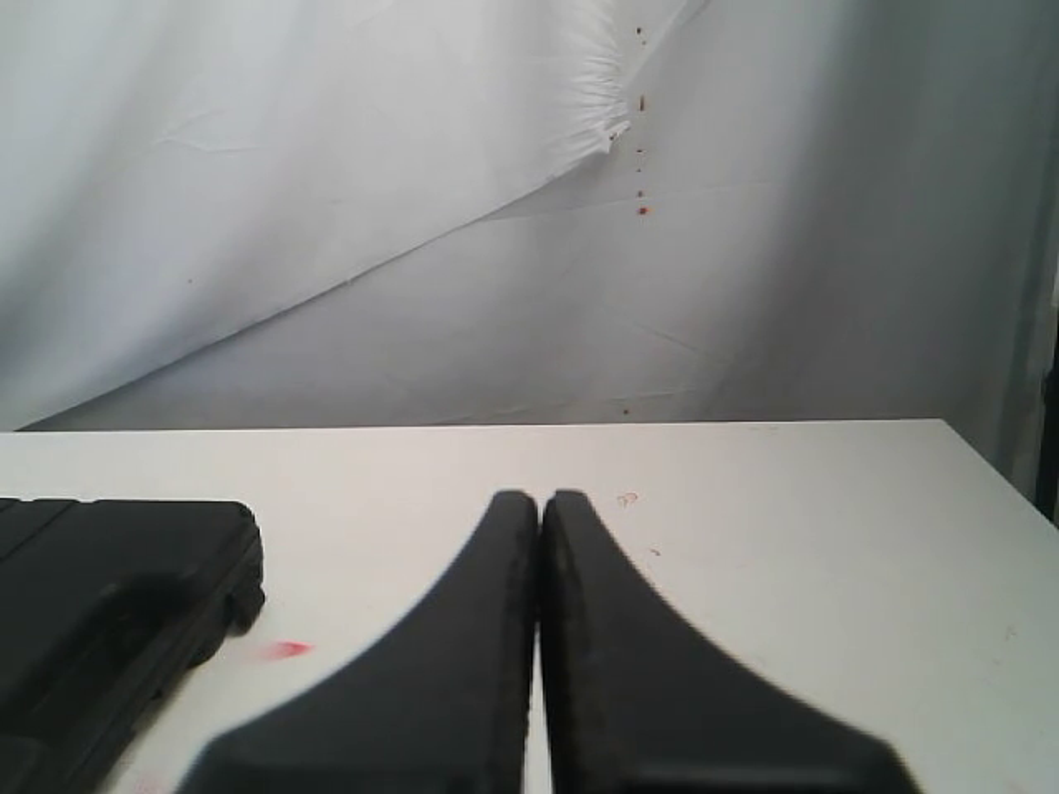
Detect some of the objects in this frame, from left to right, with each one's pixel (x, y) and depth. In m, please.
1. white plastic sheet: [177, 177], 0.899 m
2. white plastic sheet: [806, 209], 0.931 m

